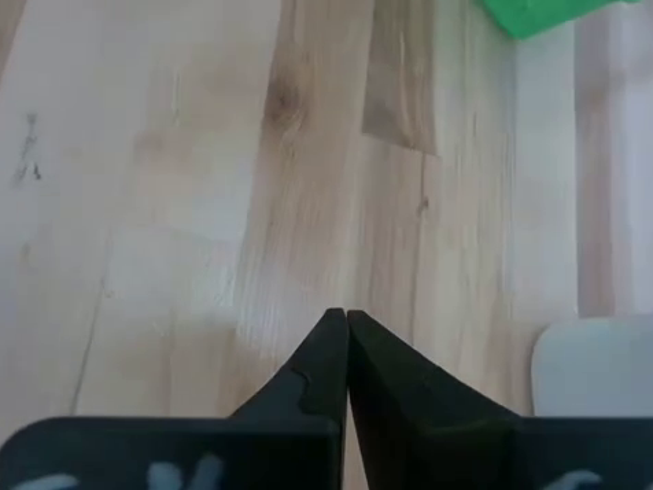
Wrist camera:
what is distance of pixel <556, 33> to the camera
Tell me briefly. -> Depth: 25.9 cm.
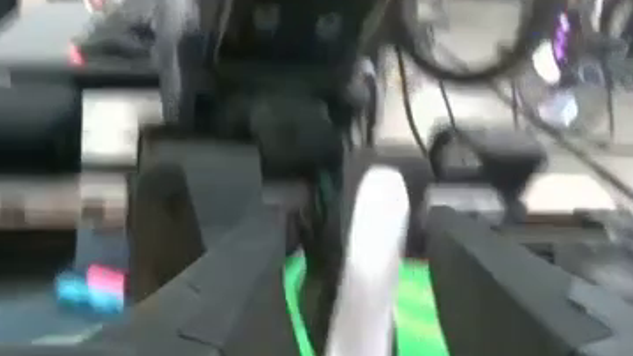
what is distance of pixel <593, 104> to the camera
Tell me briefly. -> Depth: 319.8 cm.
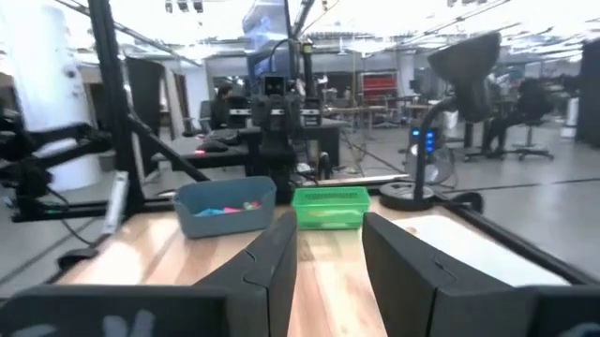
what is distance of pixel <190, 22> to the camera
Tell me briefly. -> Depth: 451.0 cm.
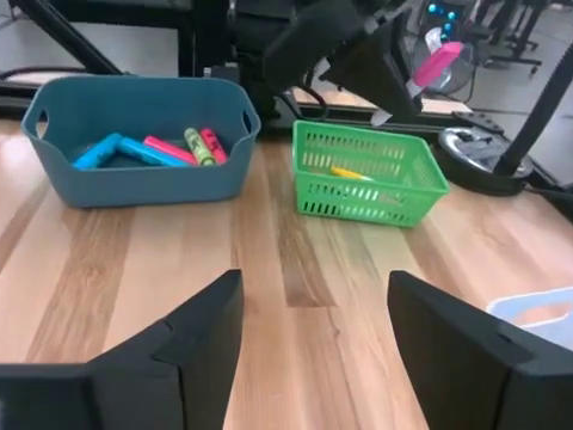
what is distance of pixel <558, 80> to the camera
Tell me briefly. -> Depth: 41.4 cm.
